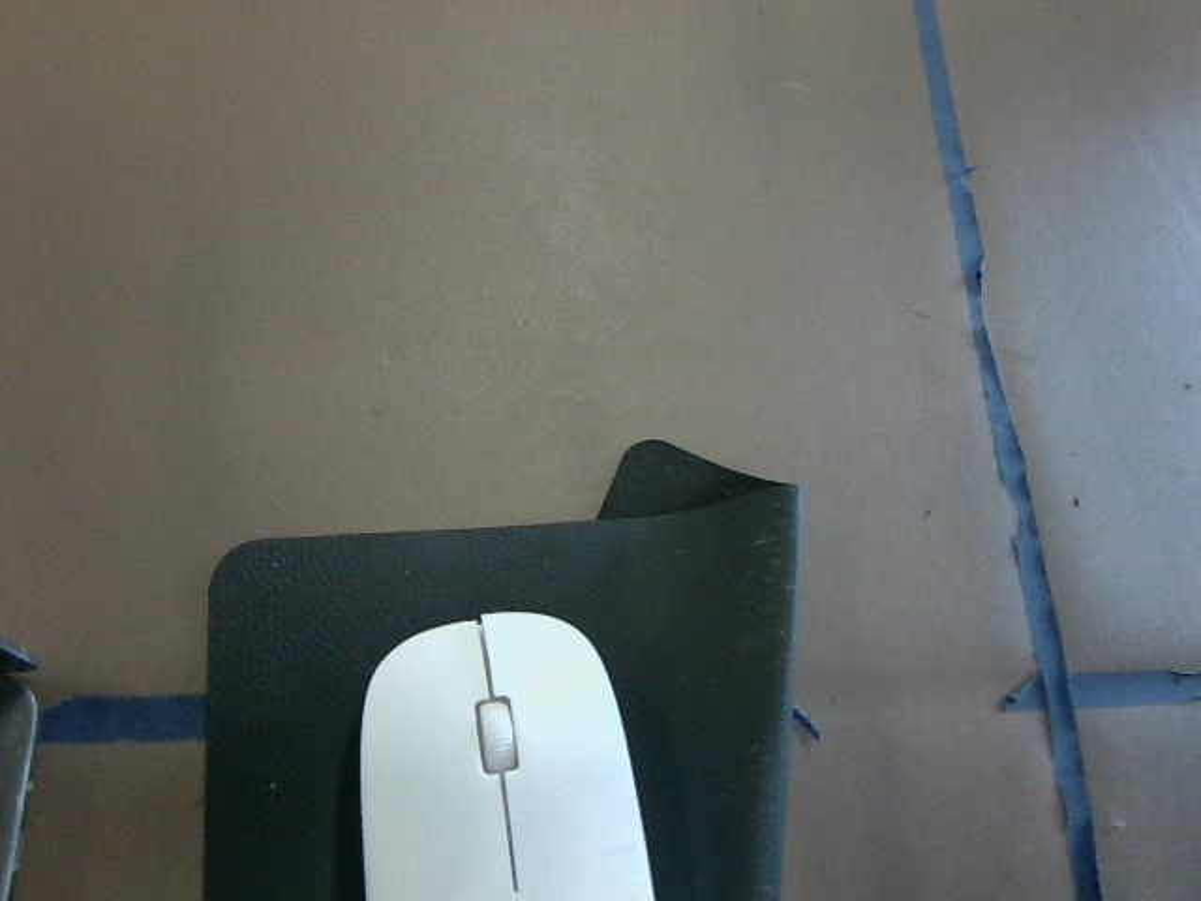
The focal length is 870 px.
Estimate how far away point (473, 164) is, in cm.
26.6
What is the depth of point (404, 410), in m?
0.23
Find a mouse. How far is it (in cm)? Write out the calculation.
Pixel: (494, 755)
Edges: (361, 756), (627, 756)
Apparent size = 627 - 361 = 266 px
Real size ≈ 5.7 cm
Distance = focal length * real size / apparent size = 870 * 5.7 / 266 = 18.6 cm
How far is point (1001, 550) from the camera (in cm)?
26.5
